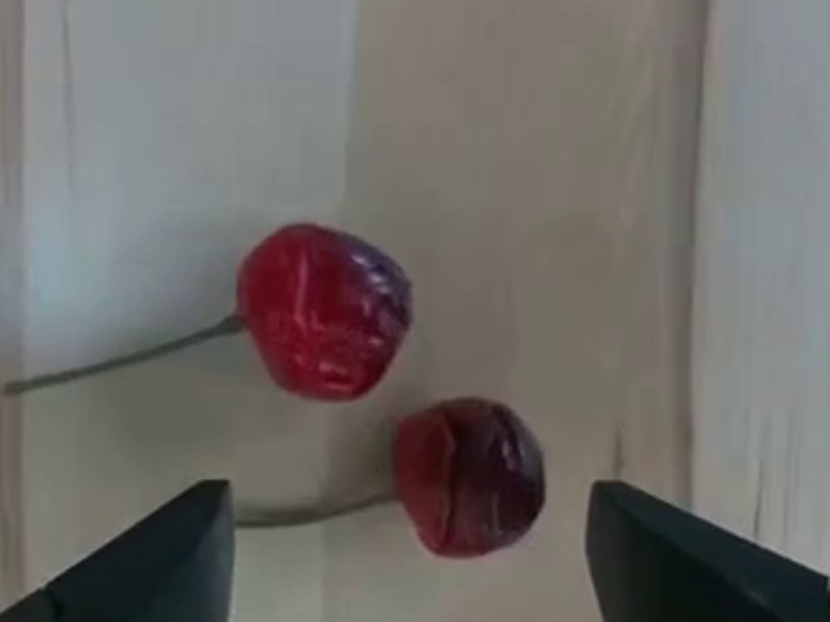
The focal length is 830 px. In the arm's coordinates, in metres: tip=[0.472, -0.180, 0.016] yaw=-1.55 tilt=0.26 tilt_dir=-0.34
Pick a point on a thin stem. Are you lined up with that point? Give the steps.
Thin stem: pixel (201, 336)
Spot straight below the gripper: (433, 509)
Gap right in the picture ≈ -0.032 m
Gap up in the picture ≈ 0.023 m
Picture right, in the arm's axes = (cos(yaw), sin(yaw)) = (cos(-1.55), sin(-1.55)) = (0.021, -1.000)
Picture up, in the arm's axes = (-sin(yaw), cos(yaw)) = (1.000, 0.021)
Move = gap right * picture right + gap up * picture up = -0.032 * (0.021, -1.000) + 0.023 * (1.000, 0.021) = (0.022, 0.032) m
Target = tip + move = (0.472, -0.180) + (0.022, 0.032) = (0.494, -0.148) m
Distance to move = sqrt(0.022^2 + 0.032^2) = 0.039 m
Lined up (within 0.02 m)? 0.039 >= 0.02, so no
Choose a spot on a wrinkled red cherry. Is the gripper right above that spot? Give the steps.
Wrinkled red cherry: pixel (321, 293)
Spot straight below the gripper: (433, 509)
Gap right in the picture ≈ -0.015 m
Gap up in the picture ≈ 0.029 m
Picture right, in the arm's axes = (cos(yaw), sin(yaw)) = (cos(-1.55), sin(-1.55)) = (0.021, -1.000)
Picture up, in the arm's axes = (-sin(yaw), cos(yaw)) = (1.000, 0.021)
Move = gap right * picture right + gap up * picture up = -0.015 * (0.021, -1.000) + 0.029 * (1.000, 0.021) = (0.029, 0.016) m
Target = tip + move = (0.472, -0.180) + (0.029, 0.016) = (0.501, -0.164) m
Distance to move = sqrt(0.029^2 + 0.016^2) = 0.033 m
Lined up (within 0.02 m)? 0.033 >= 0.02, so no
